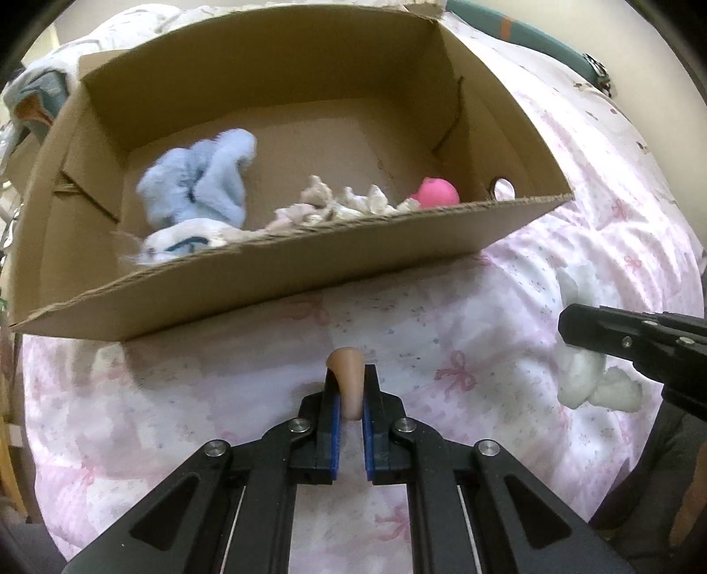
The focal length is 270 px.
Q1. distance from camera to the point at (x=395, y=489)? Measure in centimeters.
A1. Estimated at 11.5 cm.

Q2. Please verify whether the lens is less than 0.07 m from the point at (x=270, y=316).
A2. No.

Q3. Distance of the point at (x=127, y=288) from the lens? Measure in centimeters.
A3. About 6.2 cm from the camera.

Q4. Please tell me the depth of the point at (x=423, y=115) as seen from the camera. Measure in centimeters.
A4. Looks like 19.5 cm.

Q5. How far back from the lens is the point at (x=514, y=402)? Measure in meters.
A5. Around 0.134 m.

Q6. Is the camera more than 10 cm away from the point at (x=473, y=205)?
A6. No.

